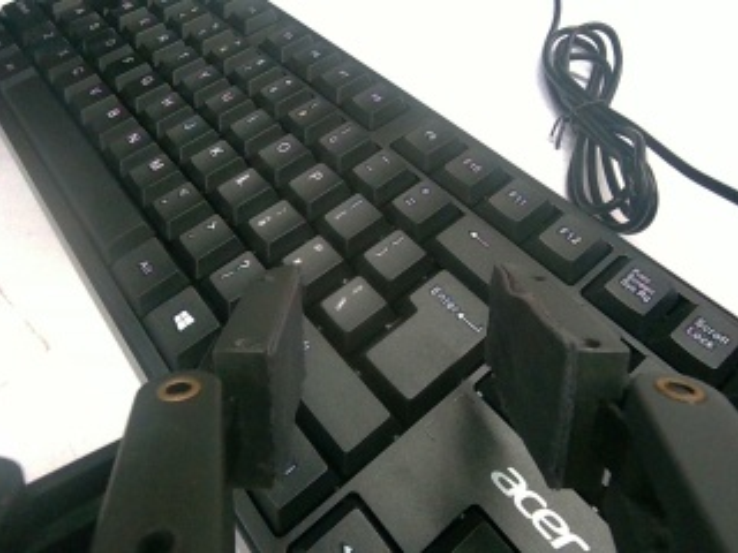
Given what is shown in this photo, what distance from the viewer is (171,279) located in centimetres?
14.3

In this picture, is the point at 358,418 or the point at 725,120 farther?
the point at 725,120

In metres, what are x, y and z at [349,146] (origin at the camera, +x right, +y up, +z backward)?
(-0.007, 0.043, -0.167)

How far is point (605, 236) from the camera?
146mm

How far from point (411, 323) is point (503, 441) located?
0.117ft

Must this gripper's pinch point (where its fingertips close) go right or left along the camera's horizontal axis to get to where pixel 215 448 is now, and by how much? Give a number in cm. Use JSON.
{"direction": "left", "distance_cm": 2.3}

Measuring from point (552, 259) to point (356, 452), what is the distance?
0.247 feet

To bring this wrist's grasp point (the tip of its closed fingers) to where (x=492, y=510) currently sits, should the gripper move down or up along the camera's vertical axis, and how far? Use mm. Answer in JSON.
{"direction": "down", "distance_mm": 45}

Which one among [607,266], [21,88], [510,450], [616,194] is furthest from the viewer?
[21,88]

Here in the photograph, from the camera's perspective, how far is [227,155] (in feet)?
0.554

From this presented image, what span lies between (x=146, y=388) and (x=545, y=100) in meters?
0.201

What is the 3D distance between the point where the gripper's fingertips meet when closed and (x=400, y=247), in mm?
34

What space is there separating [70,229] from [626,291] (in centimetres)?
16.9

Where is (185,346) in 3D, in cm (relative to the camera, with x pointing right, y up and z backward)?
(-4.9, -1.9, -13.1)

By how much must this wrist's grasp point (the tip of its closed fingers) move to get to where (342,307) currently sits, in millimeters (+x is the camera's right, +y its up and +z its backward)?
(-12, -2, -21)

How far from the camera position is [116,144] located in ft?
0.578

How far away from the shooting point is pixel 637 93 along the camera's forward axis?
21.5 centimetres

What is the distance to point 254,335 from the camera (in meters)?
0.077

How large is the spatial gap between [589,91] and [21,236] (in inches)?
9.02

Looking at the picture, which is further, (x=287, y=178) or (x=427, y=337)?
(x=287, y=178)

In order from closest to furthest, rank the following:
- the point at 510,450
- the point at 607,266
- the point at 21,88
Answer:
the point at 510,450
the point at 607,266
the point at 21,88

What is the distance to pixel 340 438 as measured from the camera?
116 mm

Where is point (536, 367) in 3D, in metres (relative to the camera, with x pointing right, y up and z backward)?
(0.026, -0.014, -0.079)

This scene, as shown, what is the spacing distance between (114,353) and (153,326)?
2.7cm

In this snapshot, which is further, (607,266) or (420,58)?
(420,58)

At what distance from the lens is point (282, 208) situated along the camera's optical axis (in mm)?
154

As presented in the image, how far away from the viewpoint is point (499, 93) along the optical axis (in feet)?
0.714
